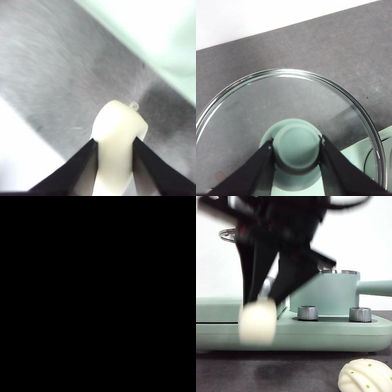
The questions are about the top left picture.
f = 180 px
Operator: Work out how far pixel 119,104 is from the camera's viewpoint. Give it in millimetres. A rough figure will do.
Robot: 123 millimetres
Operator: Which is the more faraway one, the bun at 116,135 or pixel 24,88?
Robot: pixel 24,88
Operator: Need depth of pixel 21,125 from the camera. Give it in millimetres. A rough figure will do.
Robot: 239 millimetres
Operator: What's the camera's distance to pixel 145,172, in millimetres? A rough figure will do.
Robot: 82 millimetres
